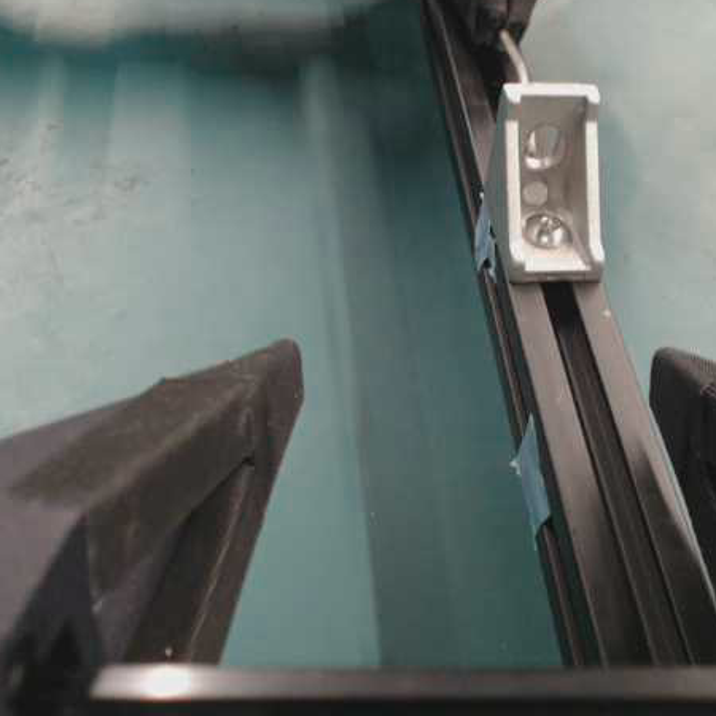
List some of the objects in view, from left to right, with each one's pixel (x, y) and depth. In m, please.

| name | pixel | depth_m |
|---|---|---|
| blue tape piece | [484, 242] | 0.217 |
| blue tape piece | [525, 462] | 0.181 |
| silver metal corner bracket | [543, 193] | 0.208 |

